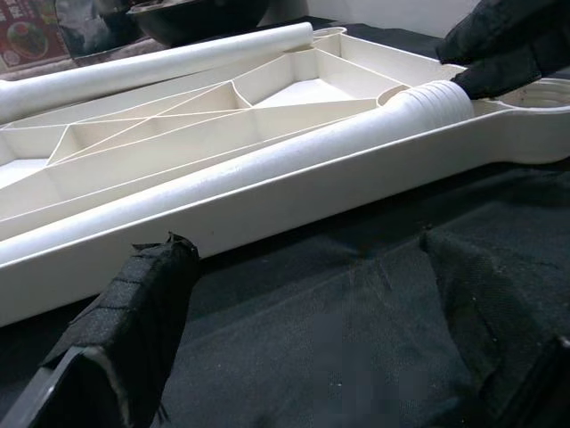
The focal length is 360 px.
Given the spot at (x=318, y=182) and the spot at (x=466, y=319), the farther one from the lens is the spot at (x=318, y=182).
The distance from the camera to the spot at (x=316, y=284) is 167 millimetres.
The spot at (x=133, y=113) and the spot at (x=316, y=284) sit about 280 millimetres from each other.
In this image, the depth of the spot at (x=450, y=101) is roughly 193 millimetres.
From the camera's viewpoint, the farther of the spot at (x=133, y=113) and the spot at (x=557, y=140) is the spot at (x=133, y=113).
